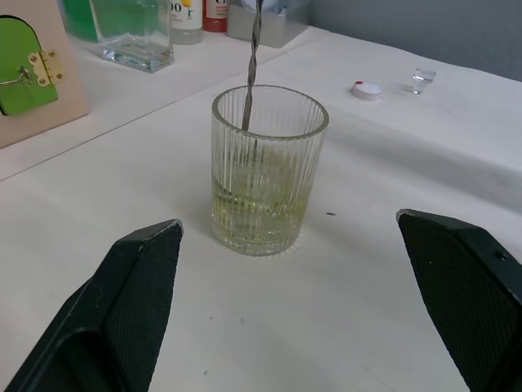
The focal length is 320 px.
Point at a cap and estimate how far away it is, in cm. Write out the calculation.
Location: (367, 89)
Edge pixels: (352, 86), (381, 96)
Apparent size = sqrt((381 - 352)^2 + (96 - 86)^2) = 31 px
Actual size ≈ 4.0 cm
Depth = focal length * actual size / apparent size = 320 * 4.0 / 31 = 41.3 cm
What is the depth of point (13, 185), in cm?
25.5
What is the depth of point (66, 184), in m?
0.261
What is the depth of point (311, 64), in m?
0.513
